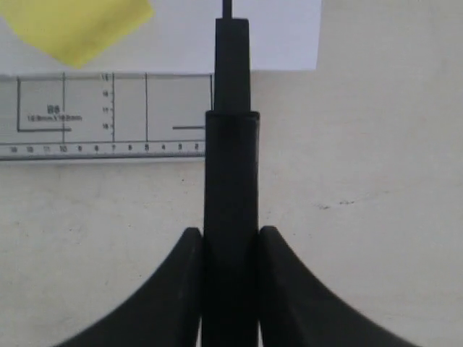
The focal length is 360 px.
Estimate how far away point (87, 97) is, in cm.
20.7
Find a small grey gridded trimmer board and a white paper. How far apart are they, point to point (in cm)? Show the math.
Small grey gridded trimmer board: pixel (103, 116), depth ≈ 20.7 cm
White paper: pixel (176, 43), depth ≈ 20.6 cm
Gap in the image plane ≈ 5.9 cm
Depth gap = 20.7 - 20.6 = 0.1 cm
Straight-line distance = sqrt(gap in the image plane^2 + depth gap^2) = sqrt(5.9^2 + 0.1^2) = 5.9 cm
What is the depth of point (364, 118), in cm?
23.6
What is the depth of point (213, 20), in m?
0.205
